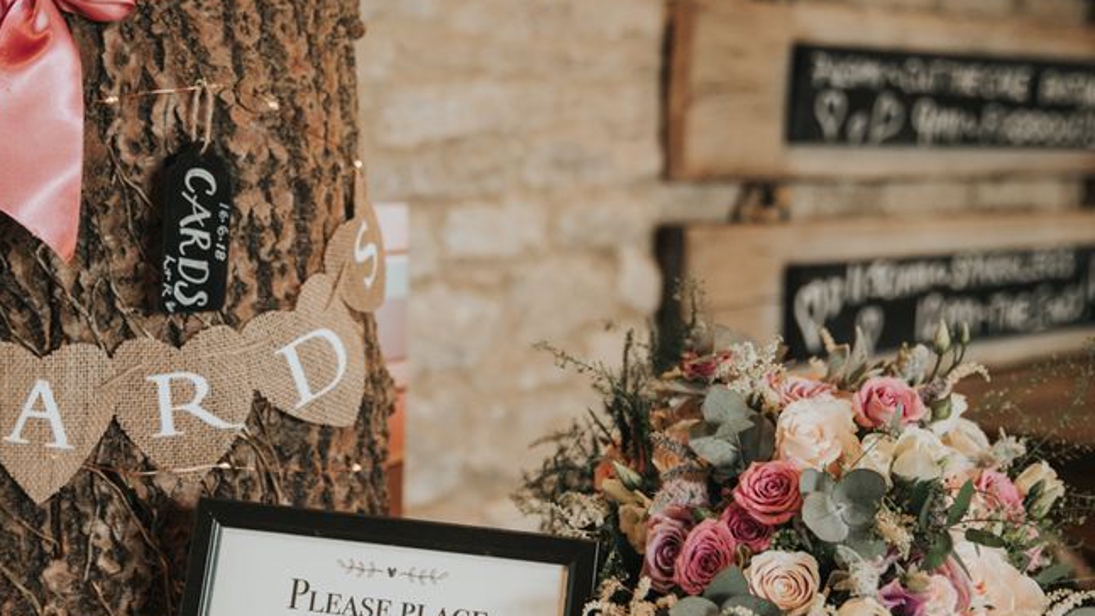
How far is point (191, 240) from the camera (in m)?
1.096
